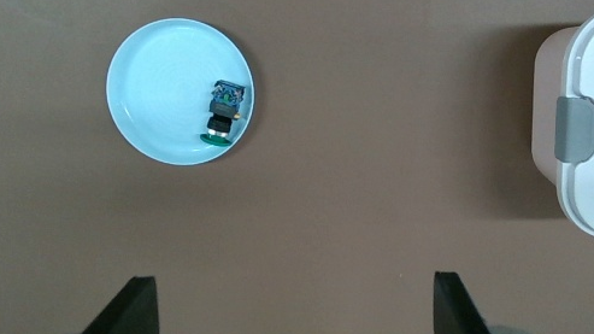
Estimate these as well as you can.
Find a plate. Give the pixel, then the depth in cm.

x=162, y=82, 59 cm

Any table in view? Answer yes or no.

yes

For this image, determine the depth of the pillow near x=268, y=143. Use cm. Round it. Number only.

no pillow in view

